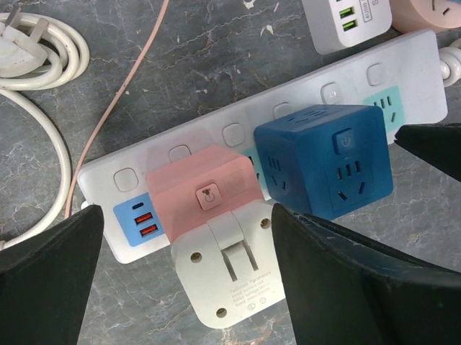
Question: Give the distance from the end effector fingertips to the pink plug near (204, 190).
Answer: approximately 0.022 m

